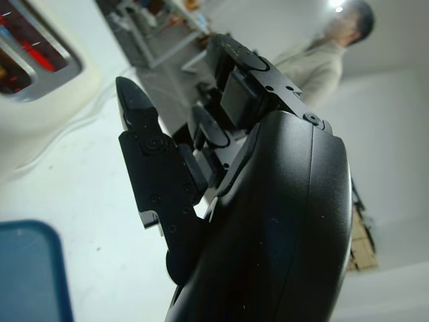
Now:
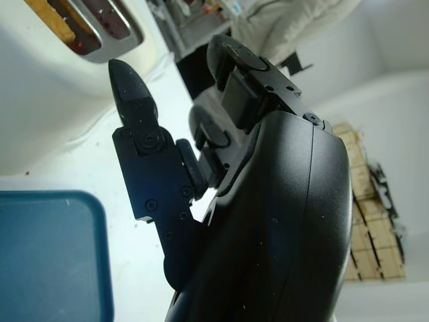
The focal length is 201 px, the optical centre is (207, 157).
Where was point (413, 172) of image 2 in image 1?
[375, 166]
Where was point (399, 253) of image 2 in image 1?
[370, 244]
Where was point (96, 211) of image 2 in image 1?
[51, 239]
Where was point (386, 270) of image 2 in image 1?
[360, 261]
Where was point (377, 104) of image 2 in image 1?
[338, 107]
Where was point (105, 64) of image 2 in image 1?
[36, 99]
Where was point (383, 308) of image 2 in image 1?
[362, 297]
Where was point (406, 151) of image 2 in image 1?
[366, 148]
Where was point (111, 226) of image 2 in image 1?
[69, 252]
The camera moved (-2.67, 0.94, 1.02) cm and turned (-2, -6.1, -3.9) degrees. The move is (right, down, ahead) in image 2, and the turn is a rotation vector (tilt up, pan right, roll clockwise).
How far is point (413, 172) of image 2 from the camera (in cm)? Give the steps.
Match in image 1: (375, 166)
Lens distortion: too large to triangulate
Estimated depth ≈ 216.0 cm
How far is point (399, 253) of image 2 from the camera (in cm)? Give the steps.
Match in image 1: (370, 244)
Lens distortion: too large to triangulate
Estimated depth ≈ 211.0 cm
